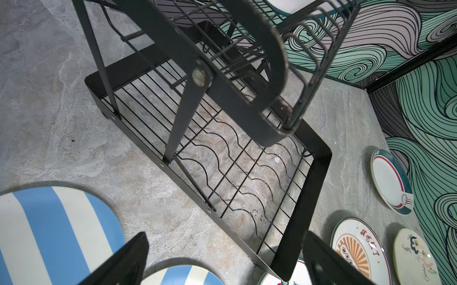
sideways and up-down TCP shift to the dish rack at pixel (191, 96): left by 2 cm; up by 7 cm
the dish rack at pixel (191, 96) range from camera: 9 cm
